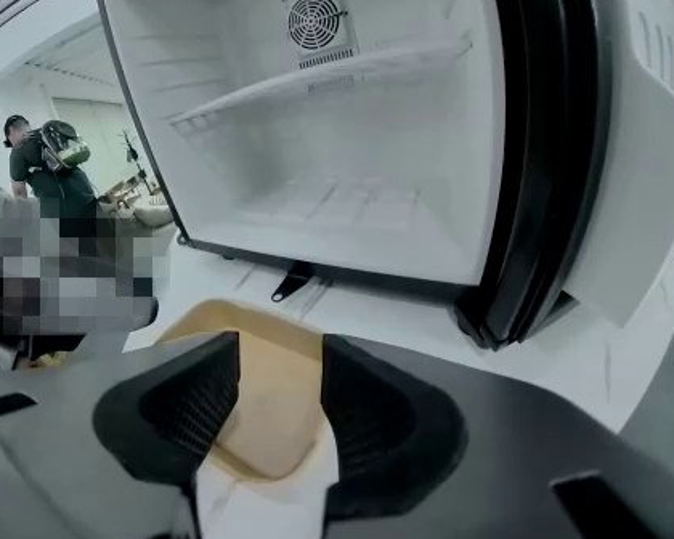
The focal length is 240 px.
The depth of the point at (371, 141) is 0.34m.
The depth of the point at (231, 438) is 0.18m.
The depth of the point at (239, 113) is 0.35m.
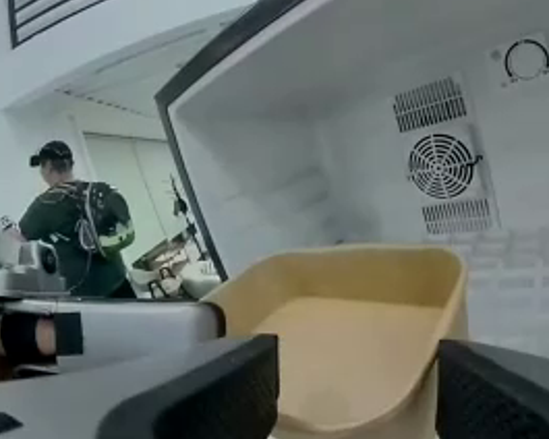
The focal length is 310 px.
The depth of the point at (284, 168) is 0.41m.
The depth of the point at (233, 232) is 0.36m.
The depth of the point at (262, 50) is 0.21m.
